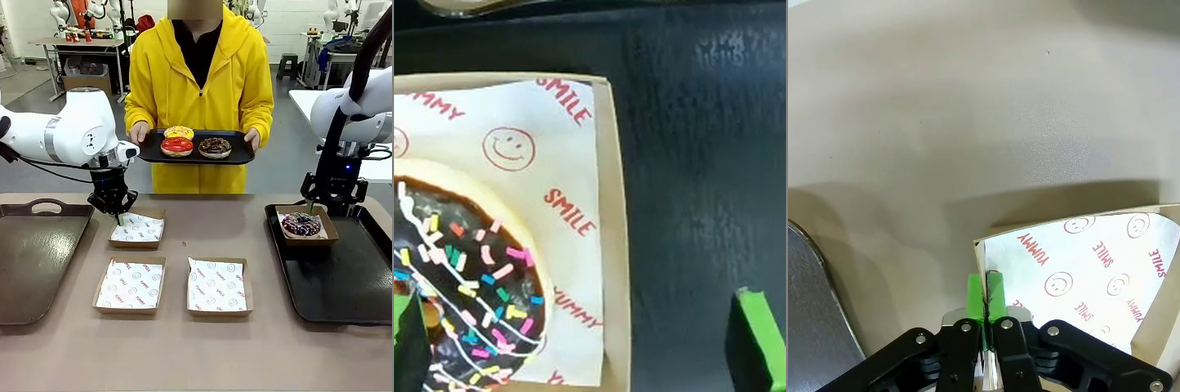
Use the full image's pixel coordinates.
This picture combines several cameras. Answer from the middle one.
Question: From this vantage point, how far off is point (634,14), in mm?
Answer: 162

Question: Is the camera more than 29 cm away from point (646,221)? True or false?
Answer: False

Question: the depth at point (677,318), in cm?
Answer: 22.4

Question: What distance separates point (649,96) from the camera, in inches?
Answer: 6.9

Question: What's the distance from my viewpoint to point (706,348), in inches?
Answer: 9.2

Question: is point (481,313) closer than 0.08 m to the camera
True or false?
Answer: False

